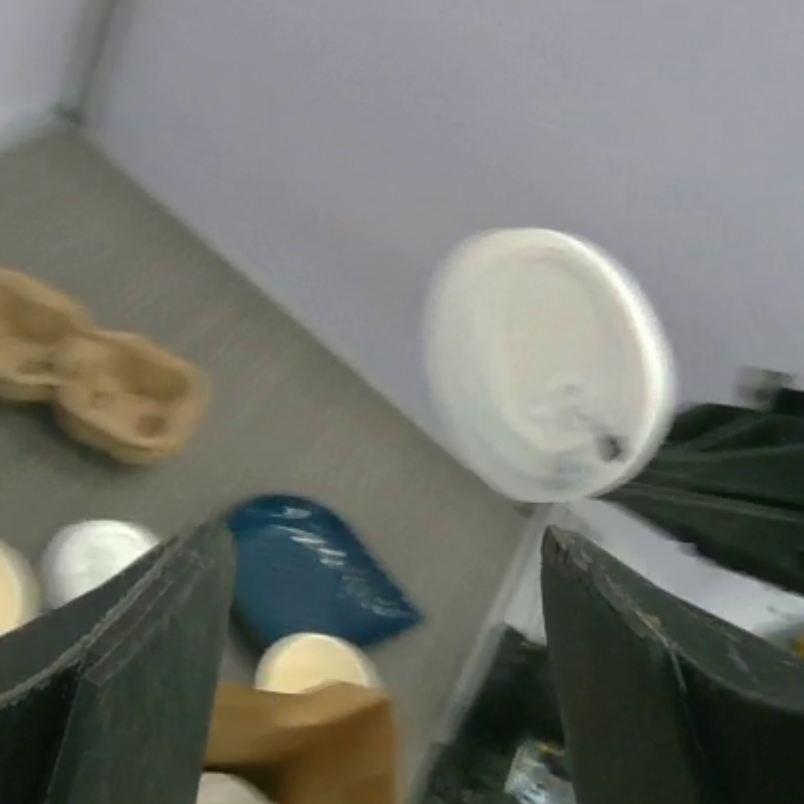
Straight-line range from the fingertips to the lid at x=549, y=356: 11 centimeters.
